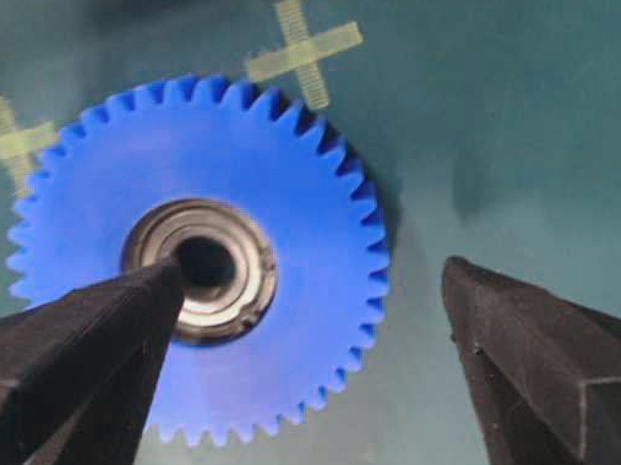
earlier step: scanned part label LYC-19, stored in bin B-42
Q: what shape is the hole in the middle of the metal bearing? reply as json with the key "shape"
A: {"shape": "round"}
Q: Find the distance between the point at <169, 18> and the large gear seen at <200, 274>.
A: 5.8 centimetres.
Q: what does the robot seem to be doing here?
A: picking up or placing a gear
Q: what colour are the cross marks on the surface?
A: pale yellow
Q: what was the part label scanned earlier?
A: LYC-19
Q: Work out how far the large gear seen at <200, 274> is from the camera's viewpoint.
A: 18.5 centimetres.
